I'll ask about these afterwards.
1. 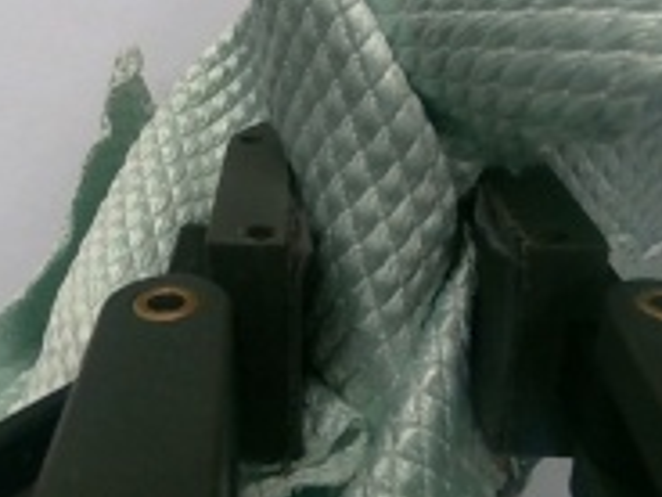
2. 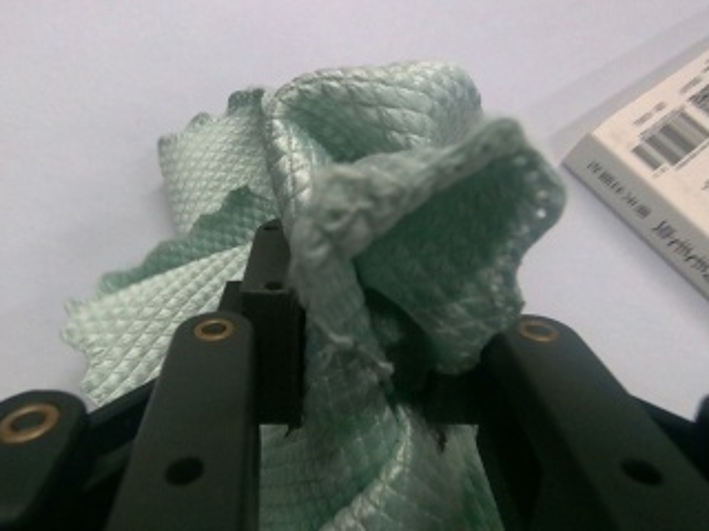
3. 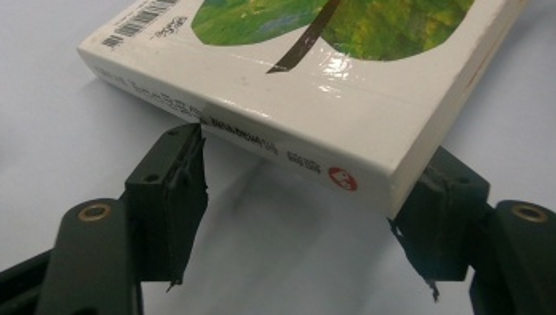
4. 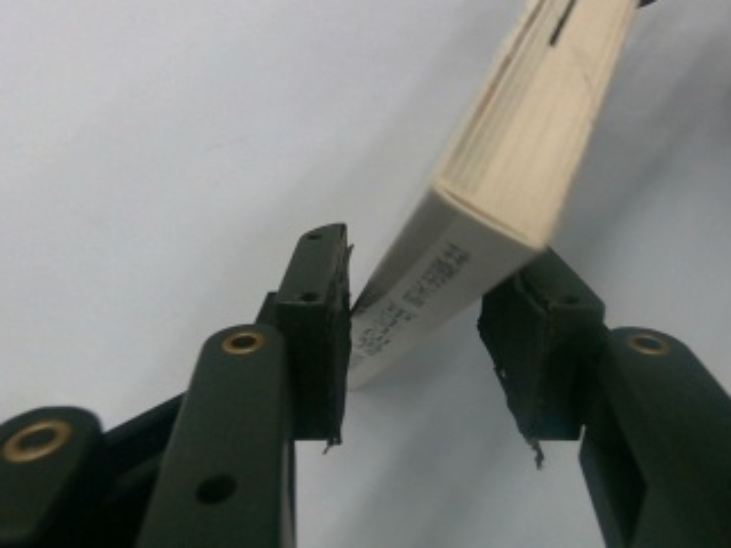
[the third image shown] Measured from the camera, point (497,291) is 68 mm away.
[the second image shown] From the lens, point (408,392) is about 82 mm away.
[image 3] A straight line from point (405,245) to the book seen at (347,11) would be 62 mm long.
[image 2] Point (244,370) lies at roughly 64 mm from the camera.
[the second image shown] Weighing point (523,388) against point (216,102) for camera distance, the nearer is point (523,388).
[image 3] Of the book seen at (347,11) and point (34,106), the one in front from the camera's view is the book seen at (347,11).
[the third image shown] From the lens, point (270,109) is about 80 mm away.
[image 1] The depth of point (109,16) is 253 mm.
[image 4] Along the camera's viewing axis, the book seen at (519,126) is 77 mm out.
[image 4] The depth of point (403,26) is 271 mm.
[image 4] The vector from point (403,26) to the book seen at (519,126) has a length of 224 mm.
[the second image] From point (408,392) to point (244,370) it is 31 mm.
